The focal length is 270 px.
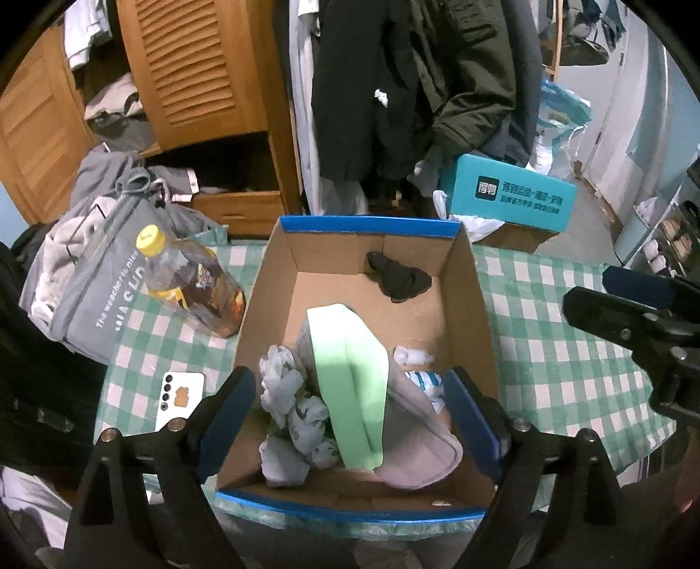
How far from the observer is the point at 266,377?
24.4cm

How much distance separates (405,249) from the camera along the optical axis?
13.10 inches

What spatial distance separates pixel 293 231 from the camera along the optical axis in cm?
32.3

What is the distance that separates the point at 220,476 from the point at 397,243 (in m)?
0.31

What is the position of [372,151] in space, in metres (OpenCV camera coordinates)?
(0.054, -0.315, 0.527)

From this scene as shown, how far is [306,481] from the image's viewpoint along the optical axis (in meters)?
0.24

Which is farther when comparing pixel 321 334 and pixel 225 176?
pixel 225 176

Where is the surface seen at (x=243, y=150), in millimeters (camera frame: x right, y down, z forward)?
(-431, -594, 932)

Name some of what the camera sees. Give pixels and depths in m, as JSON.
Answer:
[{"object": "black sock", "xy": [396, 276], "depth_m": 0.335}, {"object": "grey-and-green folded garment", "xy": [350, 372], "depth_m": 0.240}, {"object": "cardboard box", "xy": [267, 280], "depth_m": 0.285}, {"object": "bottle", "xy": [193, 285], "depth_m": 0.244}, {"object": "blue-striped white sock", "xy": [427, 381], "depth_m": 0.256}]

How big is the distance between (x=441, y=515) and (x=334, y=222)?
31.1 centimetres

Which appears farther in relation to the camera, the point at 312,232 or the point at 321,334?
the point at 312,232

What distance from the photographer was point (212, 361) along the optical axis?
1.103 ft

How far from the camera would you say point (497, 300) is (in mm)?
350

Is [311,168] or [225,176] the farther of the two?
[225,176]

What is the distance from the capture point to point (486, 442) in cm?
6.7

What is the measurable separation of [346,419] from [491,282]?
0.29 m

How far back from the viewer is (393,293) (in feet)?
1.14

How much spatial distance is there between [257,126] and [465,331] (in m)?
0.64
